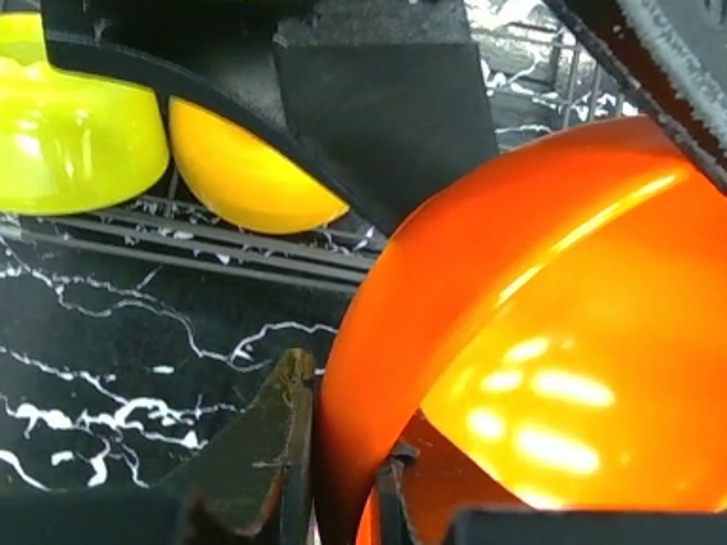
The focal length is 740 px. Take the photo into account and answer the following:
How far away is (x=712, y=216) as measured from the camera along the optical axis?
144 millimetres

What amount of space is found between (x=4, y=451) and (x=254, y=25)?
0.309 metres

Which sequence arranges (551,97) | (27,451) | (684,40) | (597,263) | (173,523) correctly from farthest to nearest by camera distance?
(551,97)
(27,451)
(597,263)
(684,40)
(173,523)

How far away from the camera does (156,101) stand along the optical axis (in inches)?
13.27

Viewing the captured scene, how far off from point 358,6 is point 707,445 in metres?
0.129

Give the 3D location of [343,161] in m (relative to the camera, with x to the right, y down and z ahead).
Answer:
(-0.004, -0.025, 0.164)

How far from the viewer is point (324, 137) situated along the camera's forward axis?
0.164 metres

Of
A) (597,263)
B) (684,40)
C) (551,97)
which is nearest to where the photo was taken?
(684,40)

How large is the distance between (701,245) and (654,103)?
75 millimetres

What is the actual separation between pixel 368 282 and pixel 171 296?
0.296 meters

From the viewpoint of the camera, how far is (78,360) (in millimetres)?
386

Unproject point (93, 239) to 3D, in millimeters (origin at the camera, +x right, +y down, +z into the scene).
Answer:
(-144, -18, 392)

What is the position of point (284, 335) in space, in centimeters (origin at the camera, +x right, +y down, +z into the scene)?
(-4.2, 3.3, 39.0)

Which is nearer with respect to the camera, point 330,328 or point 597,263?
point 597,263

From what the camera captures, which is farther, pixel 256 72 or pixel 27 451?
pixel 27 451

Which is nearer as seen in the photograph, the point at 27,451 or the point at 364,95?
the point at 364,95

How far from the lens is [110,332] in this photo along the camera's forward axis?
0.388m

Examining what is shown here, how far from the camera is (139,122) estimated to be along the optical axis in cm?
32.0

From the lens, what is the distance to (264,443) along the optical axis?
0.309 ft

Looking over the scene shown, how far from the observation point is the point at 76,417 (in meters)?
0.383

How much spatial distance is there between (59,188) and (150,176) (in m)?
0.043

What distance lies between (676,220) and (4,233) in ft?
1.156

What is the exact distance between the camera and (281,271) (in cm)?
39.4
